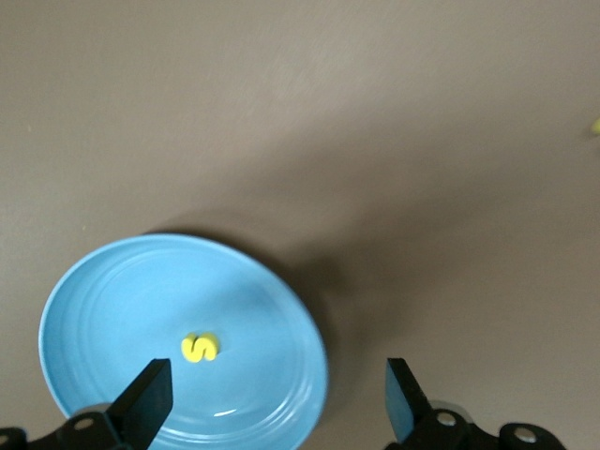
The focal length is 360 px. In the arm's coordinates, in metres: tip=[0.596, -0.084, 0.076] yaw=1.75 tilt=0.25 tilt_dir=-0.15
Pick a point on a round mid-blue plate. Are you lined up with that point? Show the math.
Round mid-blue plate: at (124, 308)
Going straight down, the gripper lands at: (293, 298)
Offset right in the image ≈ -0.124 m
Offset up in the image ≈ -0.021 m
Image right, in the arm's axes = (cos(yaw), sin(yaw)) = (cos(1.75), sin(1.75)) = (-0.178, 0.984)
Image up, in the arm's axes = (-sin(yaw), cos(yaw)) = (-0.984, -0.178)
Move = offset right × image right + offset up × image up = -0.124 × (-0.178, 0.984) + (-0.021) × (-0.984, -0.178) = (0.043, -0.118) m
Target = tip + move = (0.596, -0.084) + (0.043, -0.118) = (0.639, -0.202) m
Length of the move = √(0.043² + (-0.118)²) = 0.126 m
Lined up (within 0.02 m)? 0.126 ≥ 0.02, so no
